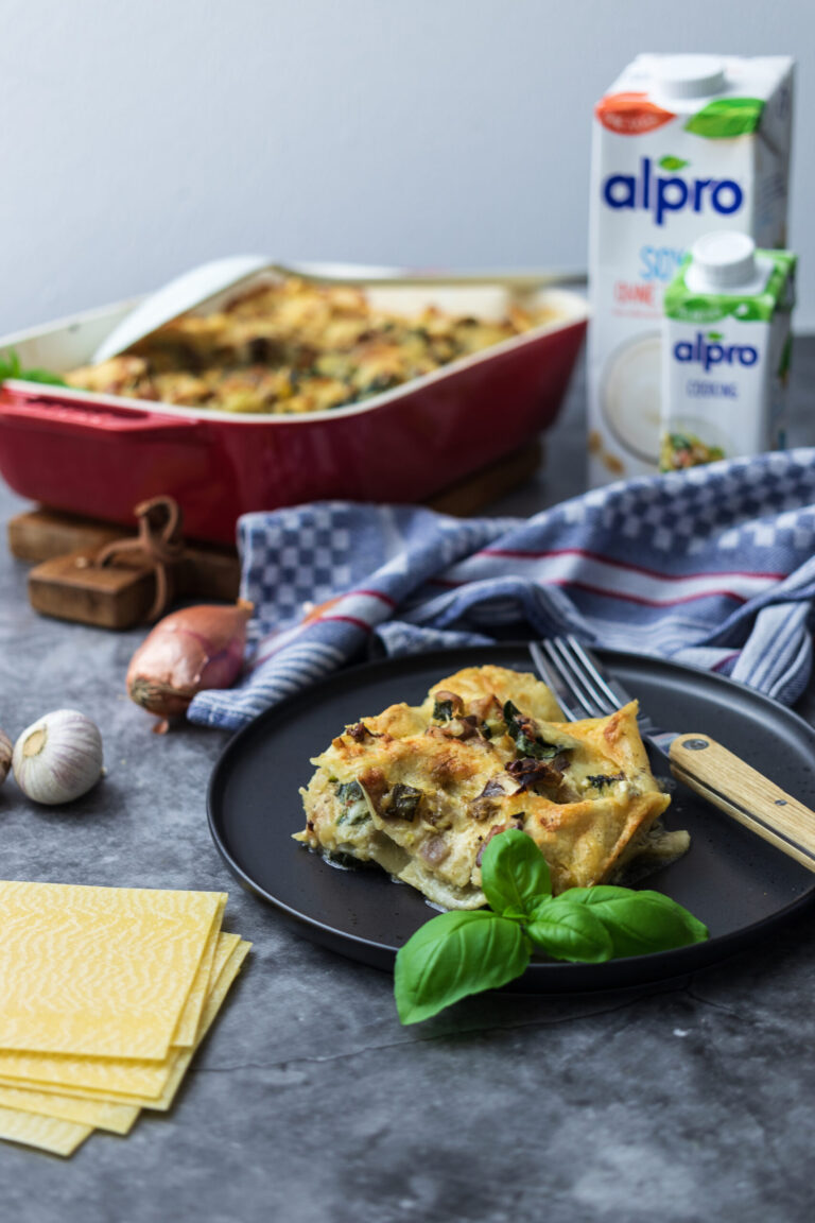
The breadth of the white carton cap at [725, 265] is about 0.035 m.
The overall length of the alpro soy milk carton at [659, 209] works out to 0.211 m.
The alpro soy milk carton at [659, 209] is roughly 0.093 m across.
Tip to tip, the slice of lasagna measures about 0.133 m.
